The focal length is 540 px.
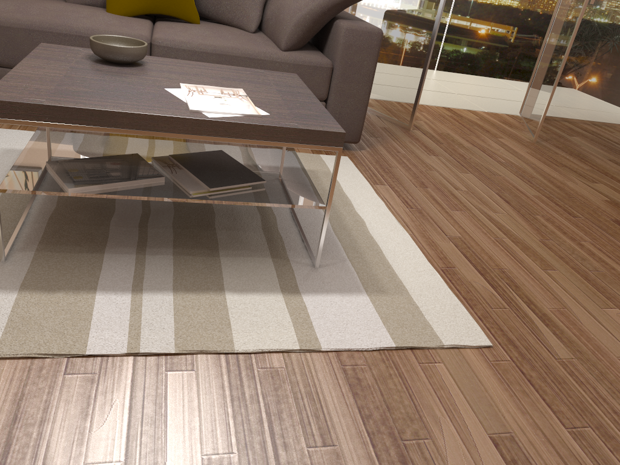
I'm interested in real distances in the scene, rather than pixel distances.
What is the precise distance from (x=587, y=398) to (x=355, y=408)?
30.3 inches

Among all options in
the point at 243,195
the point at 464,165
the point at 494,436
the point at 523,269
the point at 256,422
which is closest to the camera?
the point at 256,422

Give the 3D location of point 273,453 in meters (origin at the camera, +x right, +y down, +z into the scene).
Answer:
(-0.09, 0.54, 1.30)

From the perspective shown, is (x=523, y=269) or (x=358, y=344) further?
(x=523, y=269)

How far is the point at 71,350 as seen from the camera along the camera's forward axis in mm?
1482

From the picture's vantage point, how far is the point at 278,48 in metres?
3.11

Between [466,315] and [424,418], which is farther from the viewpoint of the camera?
[466,315]

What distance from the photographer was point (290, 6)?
10.2 ft

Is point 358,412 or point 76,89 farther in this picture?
point 76,89

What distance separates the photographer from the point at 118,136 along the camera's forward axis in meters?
2.25

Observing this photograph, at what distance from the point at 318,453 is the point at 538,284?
4.54 feet

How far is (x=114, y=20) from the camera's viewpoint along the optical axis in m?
2.97

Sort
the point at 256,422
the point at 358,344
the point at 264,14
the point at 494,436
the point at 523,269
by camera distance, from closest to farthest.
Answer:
the point at 256,422
the point at 494,436
the point at 358,344
the point at 523,269
the point at 264,14

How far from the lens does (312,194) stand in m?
2.05

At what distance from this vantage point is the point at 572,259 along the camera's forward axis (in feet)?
8.40

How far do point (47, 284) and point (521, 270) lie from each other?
1891 millimetres

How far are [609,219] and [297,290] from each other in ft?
7.12

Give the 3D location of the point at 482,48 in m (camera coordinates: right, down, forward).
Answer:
(2.66, -2.84, 8.27)

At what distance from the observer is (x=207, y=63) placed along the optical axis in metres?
2.43

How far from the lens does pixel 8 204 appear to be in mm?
2128

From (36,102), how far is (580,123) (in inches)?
209

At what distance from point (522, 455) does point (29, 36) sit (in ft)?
9.29

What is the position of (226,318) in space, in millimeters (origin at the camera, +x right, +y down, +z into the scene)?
(-267, 275, 1721)
